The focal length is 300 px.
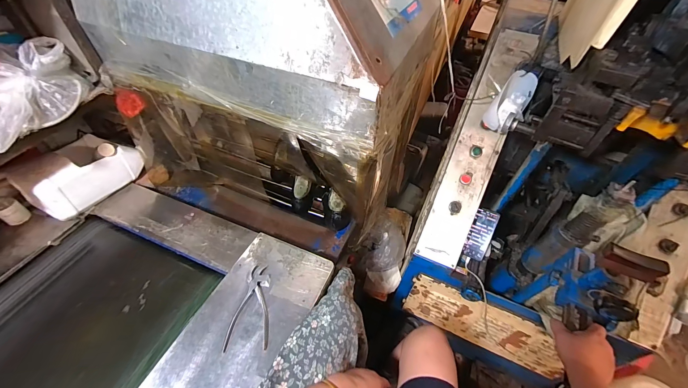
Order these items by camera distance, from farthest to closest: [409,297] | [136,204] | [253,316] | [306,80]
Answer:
1. [409,297]
2. [136,204]
3. [253,316]
4. [306,80]

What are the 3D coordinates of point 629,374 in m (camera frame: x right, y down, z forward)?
(1.010, 0.637, 1.045)

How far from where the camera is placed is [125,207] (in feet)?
2.831

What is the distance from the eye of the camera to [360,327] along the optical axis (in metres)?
0.668

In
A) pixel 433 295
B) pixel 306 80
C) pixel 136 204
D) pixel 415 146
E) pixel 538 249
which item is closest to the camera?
pixel 306 80

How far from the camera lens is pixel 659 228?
76.5 cm

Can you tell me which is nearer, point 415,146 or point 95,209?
point 95,209

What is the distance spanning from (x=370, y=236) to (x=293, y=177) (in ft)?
1.693

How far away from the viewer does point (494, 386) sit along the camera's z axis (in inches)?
46.48

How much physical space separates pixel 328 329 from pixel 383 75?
19.52 inches

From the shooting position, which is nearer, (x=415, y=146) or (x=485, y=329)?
(x=485, y=329)

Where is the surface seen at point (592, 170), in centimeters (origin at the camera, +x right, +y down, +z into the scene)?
(78.2, -7.2, 92.8)

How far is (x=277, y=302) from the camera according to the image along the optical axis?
66.5 cm

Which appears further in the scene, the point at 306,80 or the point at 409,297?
the point at 409,297

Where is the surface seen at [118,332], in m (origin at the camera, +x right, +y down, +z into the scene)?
(-0.482, 0.295, 0.630)

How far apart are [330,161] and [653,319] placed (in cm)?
91.9

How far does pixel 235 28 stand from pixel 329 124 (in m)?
0.239

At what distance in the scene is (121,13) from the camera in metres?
0.602

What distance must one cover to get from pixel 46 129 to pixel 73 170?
165mm

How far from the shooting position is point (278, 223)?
91.5 centimetres

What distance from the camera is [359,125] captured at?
0.564m

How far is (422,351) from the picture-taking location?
643mm

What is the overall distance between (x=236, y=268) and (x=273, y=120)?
14.09 inches
